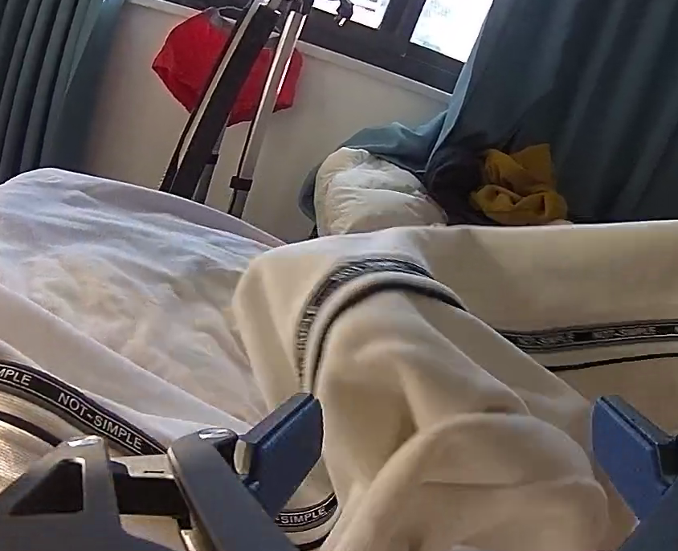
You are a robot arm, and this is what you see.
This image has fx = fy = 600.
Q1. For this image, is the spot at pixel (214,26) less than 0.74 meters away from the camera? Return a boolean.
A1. false

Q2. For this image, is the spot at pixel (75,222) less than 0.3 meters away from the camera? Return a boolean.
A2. false

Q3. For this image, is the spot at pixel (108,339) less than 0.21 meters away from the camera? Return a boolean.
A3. false

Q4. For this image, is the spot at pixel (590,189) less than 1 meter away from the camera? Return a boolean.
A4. false

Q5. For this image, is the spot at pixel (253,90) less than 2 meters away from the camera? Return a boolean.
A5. true

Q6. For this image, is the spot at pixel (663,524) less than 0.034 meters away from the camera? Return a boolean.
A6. false

